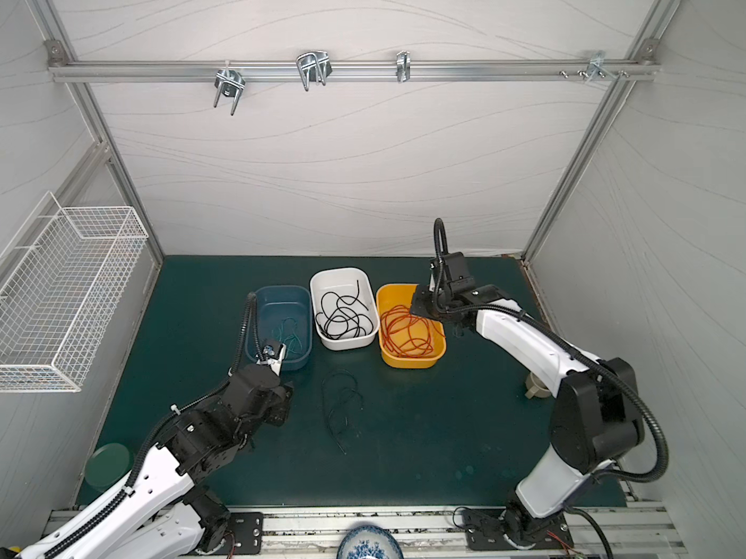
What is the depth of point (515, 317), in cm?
59.2
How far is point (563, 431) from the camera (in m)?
0.50
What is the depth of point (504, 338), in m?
0.60
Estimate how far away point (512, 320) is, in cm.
59.0
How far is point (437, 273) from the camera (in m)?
0.72
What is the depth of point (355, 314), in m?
1.09
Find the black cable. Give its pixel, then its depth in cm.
(332, 420), 90.0 cm
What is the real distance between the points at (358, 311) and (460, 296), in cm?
45.8
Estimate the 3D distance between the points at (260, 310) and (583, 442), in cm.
80.5
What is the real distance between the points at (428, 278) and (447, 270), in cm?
4.6
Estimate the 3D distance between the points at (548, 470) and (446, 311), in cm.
28.0
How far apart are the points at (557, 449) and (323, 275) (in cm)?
71.1
